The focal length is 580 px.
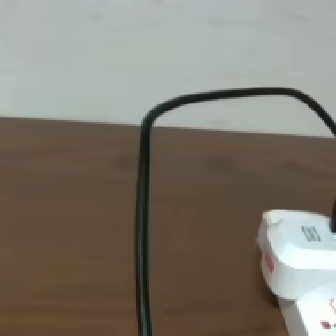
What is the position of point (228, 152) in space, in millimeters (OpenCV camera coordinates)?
(58, -14, 558)

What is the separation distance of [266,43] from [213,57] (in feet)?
0.182

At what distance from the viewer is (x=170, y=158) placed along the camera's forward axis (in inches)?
21.28

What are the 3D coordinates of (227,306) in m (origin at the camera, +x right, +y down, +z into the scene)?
(0.037, 0.088, 0.360)

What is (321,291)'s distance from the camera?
33.8 cm

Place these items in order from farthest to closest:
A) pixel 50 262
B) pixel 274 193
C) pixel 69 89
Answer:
pixel 69 89 > pixel 274 193 > pixel 50 262

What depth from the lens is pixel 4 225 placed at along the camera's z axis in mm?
420

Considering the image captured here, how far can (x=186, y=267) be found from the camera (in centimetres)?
39.3

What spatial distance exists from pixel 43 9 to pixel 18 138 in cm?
13.0

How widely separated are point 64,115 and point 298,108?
25.3 centimetres

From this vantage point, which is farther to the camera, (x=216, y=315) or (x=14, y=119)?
(x=14, y=119)

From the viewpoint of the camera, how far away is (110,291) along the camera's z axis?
0.364 m

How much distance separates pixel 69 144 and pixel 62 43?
11.0 cm

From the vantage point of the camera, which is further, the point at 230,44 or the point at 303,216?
the point at 230,44

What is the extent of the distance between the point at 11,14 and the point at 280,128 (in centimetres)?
30.2

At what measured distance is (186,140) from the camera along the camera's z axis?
1.889 ft

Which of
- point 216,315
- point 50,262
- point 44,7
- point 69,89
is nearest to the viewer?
point 216,315

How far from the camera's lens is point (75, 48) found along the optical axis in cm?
59.2

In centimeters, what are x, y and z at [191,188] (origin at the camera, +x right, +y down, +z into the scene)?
(2.0, 1.8, 49.1)

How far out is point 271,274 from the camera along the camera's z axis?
345 mm

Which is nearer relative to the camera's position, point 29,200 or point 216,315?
point 216,315

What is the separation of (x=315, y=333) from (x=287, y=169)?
242 mm

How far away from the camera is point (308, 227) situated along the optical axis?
1.164 ft
